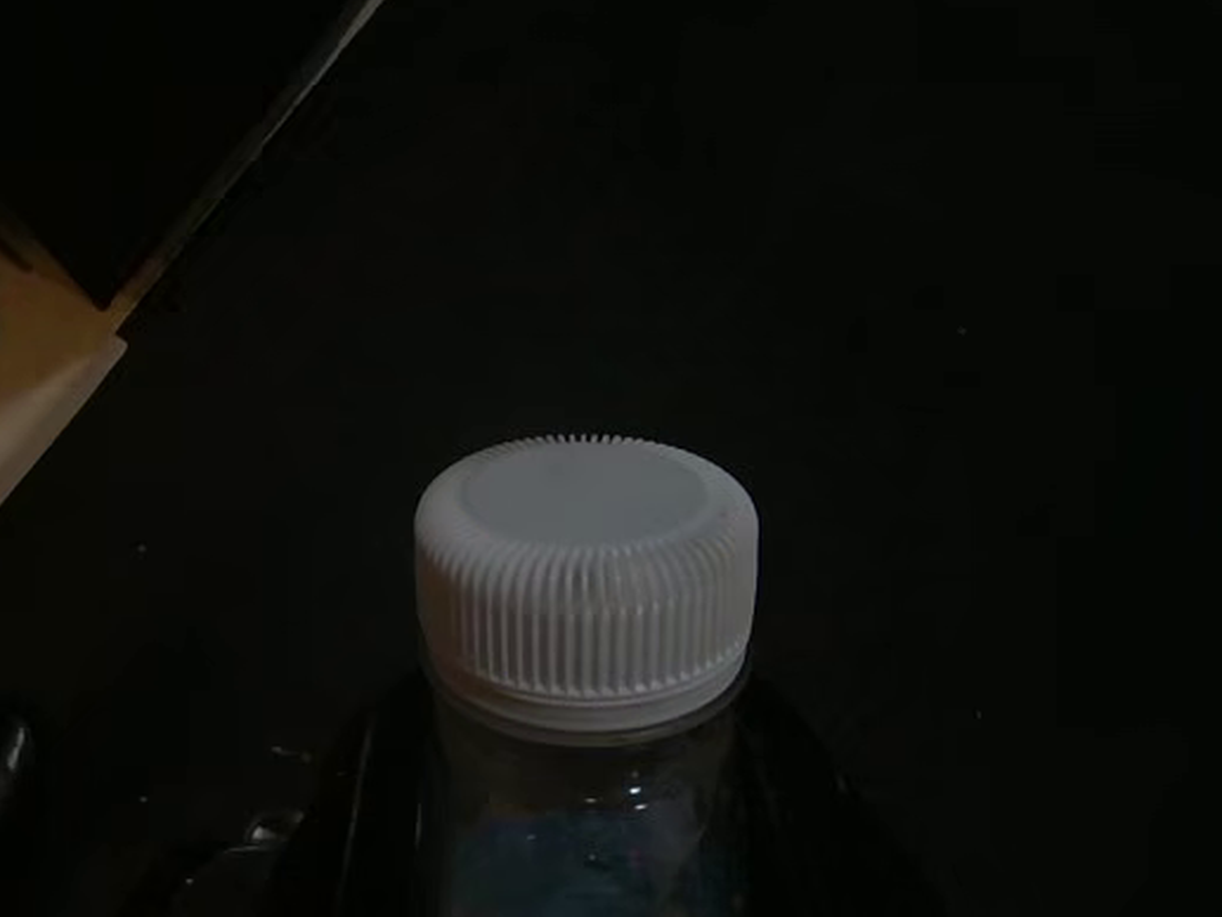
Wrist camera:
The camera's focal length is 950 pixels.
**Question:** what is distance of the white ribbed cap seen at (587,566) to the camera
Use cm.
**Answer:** 6.7 centimetres

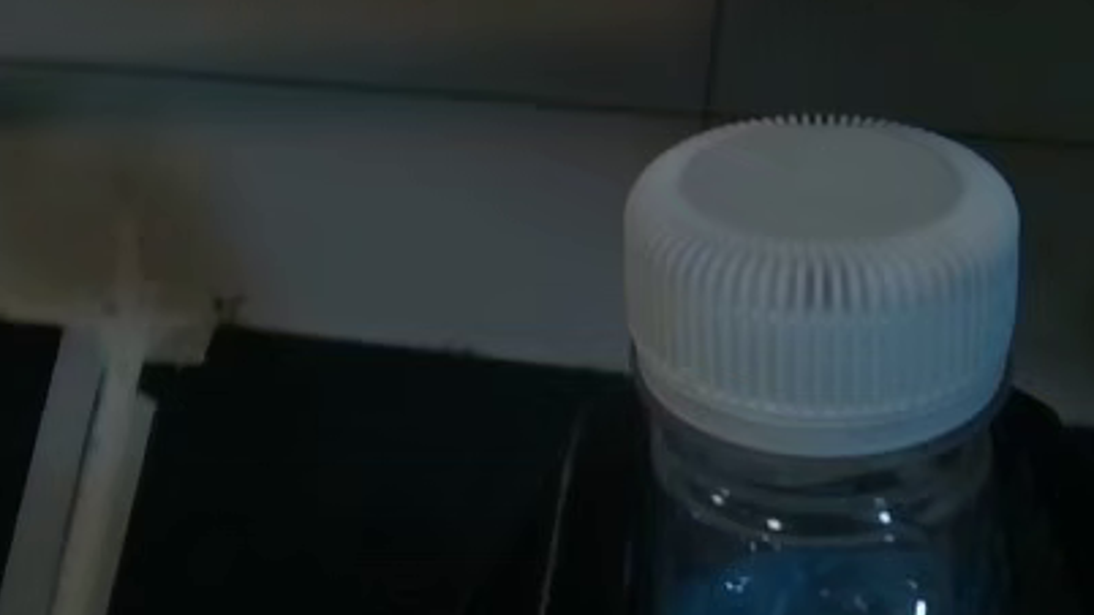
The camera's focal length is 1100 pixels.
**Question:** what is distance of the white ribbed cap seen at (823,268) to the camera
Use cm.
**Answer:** 6.8 centimetres

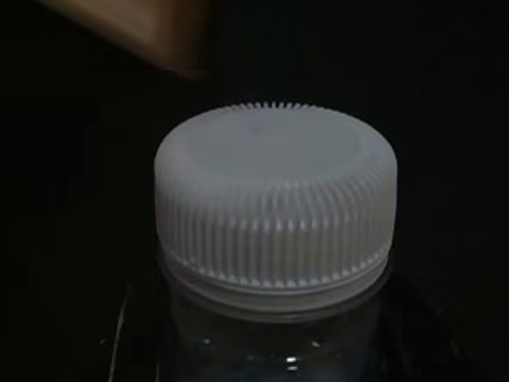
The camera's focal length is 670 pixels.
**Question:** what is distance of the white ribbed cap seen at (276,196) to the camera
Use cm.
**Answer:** 6.9 centimetres

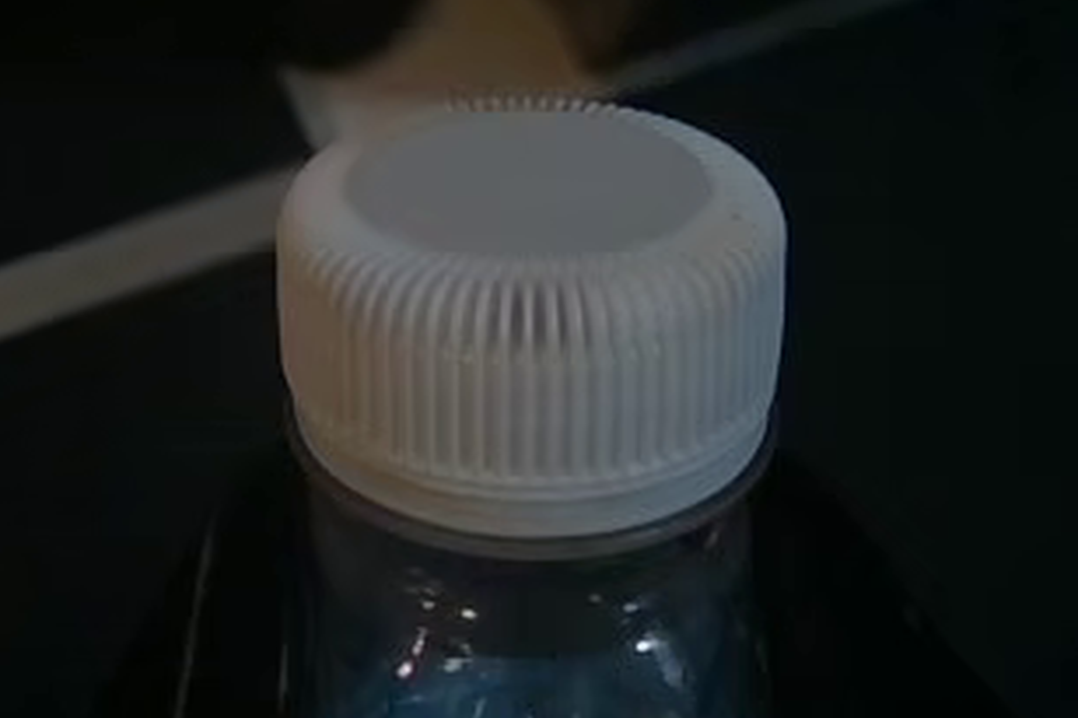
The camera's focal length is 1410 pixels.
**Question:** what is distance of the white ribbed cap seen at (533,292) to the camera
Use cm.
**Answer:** 7.0 centimetres

